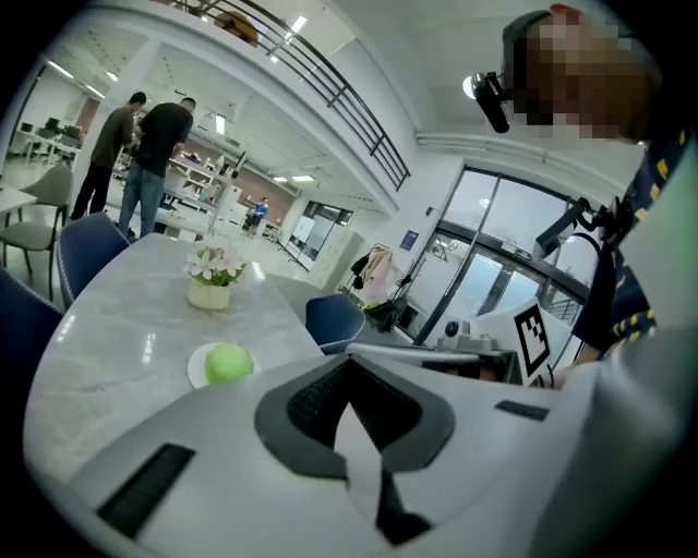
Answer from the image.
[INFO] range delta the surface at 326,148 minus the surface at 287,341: 1.7 m
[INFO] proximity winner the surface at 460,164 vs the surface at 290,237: The surface at 460,164
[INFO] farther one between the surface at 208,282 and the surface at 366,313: The surface at 366,313
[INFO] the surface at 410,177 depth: 3.7 m
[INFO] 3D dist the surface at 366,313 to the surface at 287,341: 2.8 m
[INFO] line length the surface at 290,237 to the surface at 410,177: 4.3 m
